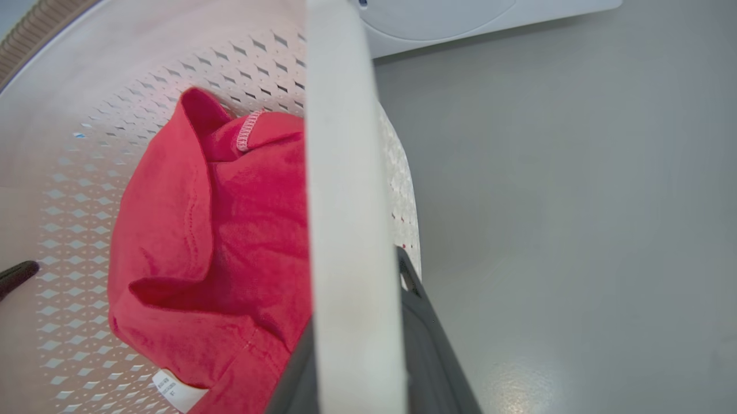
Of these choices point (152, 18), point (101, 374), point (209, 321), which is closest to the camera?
point (152, 18)

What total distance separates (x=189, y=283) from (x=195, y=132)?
0.270ft

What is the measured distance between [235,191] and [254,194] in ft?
0.033

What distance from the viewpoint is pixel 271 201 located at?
154 mm

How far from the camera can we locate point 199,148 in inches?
5.86

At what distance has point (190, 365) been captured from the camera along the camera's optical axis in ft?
0.487

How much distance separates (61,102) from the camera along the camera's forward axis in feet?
0.493

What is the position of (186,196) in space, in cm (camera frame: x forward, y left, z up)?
(15.5, 10.0, 0.6)

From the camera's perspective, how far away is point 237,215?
0.154 metres

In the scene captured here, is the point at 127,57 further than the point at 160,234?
No

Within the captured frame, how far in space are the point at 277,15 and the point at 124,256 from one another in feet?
0.526

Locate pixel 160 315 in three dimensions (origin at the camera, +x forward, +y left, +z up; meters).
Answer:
(0.132, 0.099, -0.052)

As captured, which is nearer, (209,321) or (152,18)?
(152,18)

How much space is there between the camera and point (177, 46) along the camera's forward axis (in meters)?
0.118

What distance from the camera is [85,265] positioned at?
204 millimetres

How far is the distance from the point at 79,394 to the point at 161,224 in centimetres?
14.0

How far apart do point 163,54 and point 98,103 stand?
70 mm

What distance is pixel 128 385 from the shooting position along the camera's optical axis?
0.194m

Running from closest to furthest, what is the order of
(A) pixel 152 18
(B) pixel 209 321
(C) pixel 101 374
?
1. (A) pixel 152 18
2. (B) pixel 209 321
3. (C) pixel 101 374

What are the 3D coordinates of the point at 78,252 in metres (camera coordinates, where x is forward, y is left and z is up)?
(0.201, 0.216, -0.034)

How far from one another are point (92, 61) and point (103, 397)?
0.214m

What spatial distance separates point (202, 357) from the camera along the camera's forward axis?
148 mm
